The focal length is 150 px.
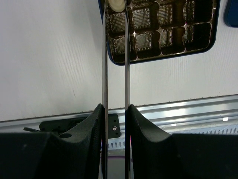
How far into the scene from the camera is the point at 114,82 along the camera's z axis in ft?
1.08

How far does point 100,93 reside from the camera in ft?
1.12

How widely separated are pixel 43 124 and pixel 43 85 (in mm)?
105

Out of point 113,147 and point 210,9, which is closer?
point 210,9

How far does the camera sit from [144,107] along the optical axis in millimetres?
360

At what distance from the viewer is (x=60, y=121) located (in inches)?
14.42

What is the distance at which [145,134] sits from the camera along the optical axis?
2.98 inches

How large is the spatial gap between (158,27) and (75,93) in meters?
0.22

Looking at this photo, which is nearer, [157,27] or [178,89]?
[157,27]

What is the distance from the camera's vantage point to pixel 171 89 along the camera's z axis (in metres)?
0.34

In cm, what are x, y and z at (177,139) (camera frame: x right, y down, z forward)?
(1.4, 1.2, 3.4)

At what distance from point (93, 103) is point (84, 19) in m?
0.18

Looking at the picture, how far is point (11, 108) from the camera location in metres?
0.35

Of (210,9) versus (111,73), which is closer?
(210,9)

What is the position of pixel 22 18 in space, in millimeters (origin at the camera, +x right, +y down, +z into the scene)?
(-181, -133, 270)

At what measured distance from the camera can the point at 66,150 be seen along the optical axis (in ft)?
0.12

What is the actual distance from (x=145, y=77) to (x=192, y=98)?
0.13m
